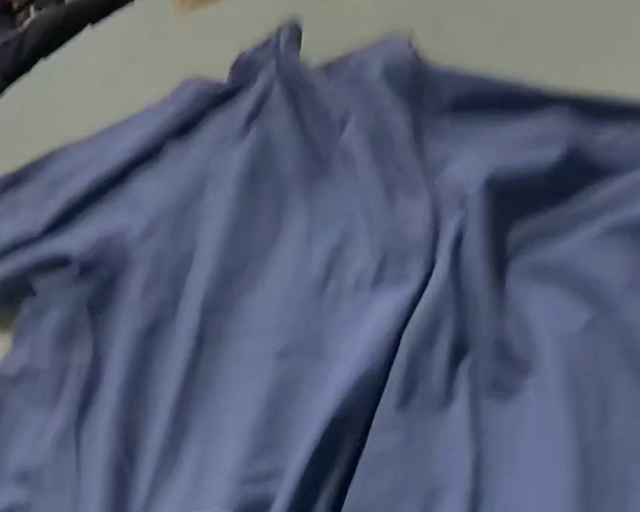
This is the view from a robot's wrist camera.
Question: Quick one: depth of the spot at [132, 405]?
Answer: ~14.1 cm

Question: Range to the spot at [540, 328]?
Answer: ~12.7 cm

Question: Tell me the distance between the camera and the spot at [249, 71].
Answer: ~25.9 cm

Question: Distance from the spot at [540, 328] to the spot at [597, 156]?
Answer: ~10.4 cm

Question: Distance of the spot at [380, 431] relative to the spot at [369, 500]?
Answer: ~2.1 cm

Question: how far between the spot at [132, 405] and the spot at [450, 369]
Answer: ~11.4 cm

